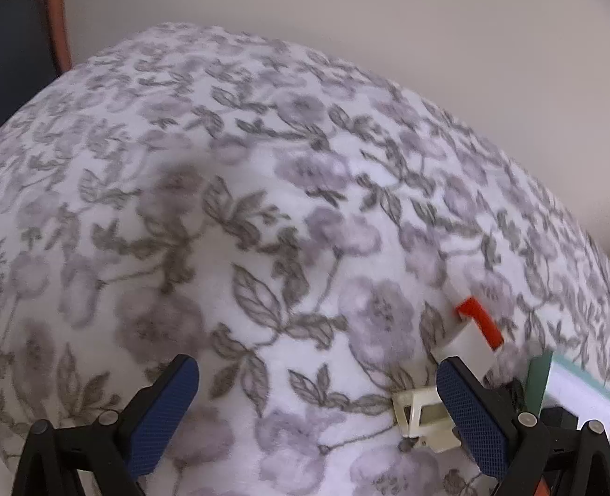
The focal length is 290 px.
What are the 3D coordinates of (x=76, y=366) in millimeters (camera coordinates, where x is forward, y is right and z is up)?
(149, -172, -82)

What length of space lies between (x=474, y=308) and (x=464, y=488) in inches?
6.18

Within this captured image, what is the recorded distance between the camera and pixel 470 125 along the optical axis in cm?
38.6

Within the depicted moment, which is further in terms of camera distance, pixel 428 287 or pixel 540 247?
pixel 540 247

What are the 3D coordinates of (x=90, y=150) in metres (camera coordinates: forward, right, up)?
(0.248, -0.245, 0.118)

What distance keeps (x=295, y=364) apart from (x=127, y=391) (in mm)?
122

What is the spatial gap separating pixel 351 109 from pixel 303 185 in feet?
0.510

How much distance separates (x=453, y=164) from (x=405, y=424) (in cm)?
30.2

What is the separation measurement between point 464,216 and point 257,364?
0.827 ft

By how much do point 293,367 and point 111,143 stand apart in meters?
0.299

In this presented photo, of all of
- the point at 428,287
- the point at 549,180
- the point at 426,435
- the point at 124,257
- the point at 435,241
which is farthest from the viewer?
the point at 549,180

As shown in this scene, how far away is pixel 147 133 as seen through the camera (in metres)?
0.267

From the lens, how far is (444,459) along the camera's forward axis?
0.157 m

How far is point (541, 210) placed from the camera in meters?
0.324

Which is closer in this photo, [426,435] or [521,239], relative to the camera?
[426,435]

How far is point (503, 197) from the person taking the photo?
312 millimetres

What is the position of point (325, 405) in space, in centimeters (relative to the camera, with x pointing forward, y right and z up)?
(17.2, 1.3, -10.5)

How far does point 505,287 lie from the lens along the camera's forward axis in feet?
0.795

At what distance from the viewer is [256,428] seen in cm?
15.7

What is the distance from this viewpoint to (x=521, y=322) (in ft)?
0.740

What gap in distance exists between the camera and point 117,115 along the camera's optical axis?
0.281 meters

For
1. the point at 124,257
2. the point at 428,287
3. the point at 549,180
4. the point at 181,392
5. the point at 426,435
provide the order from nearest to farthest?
the point at 181,392 < the point at 426,435 < the point at 124,257 < the point at 428,287 < the point at 549,180

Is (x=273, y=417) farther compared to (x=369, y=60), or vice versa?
(x=369, y=60)
